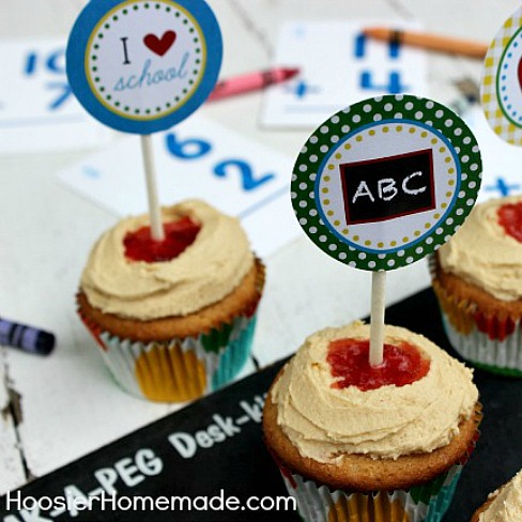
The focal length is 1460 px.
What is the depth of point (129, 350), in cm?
51.2
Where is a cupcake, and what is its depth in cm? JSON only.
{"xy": [173, 301], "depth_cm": 50.8}
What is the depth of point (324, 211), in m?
0.435
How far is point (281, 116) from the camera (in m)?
0.684
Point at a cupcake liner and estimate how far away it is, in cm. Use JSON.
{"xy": [178, 361], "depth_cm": 51.7}
